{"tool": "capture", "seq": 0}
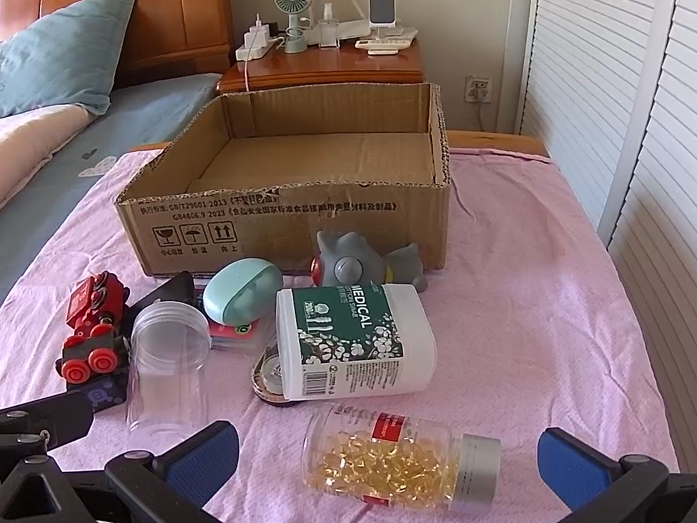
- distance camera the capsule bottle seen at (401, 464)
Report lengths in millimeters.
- The image puts the capsule bottle seen at (401, 464) at a depth of 206 millimetres.
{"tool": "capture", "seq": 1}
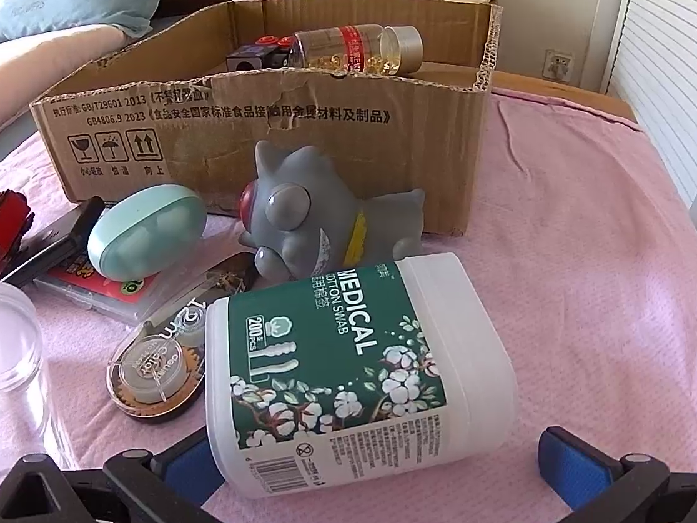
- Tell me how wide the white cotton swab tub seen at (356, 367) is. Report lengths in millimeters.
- To grasp the white cotton swab tub seen at (356, 367), the gripper must open about 82 millimetres.
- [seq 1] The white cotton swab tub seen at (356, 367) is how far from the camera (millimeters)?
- Seen from the camera, the white cotton swab tub seen at (356, 367) lies at a depth of 121 millimetres.
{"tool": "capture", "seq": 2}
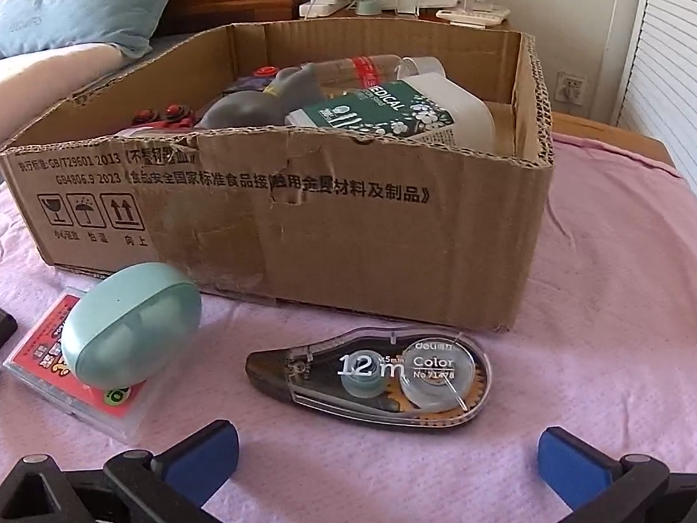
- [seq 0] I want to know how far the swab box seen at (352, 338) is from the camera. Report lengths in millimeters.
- The swab box seen at (352, 338) sits 244 millimetres from the camera.
